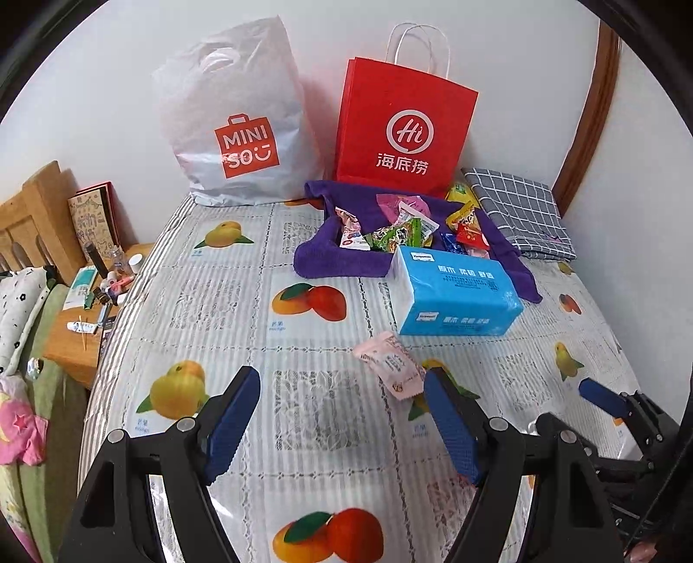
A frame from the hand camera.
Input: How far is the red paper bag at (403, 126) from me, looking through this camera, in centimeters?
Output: about 37 centimeters
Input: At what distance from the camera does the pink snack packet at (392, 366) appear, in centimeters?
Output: about 23 centimeters
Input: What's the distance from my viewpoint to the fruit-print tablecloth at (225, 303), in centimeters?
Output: about 28 centimeters
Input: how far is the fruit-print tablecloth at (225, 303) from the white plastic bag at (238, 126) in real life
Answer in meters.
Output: about 0.27 meters
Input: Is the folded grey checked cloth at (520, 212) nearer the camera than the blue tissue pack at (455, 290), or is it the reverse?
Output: the blue tissue pack
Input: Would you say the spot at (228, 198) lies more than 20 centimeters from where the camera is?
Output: yes
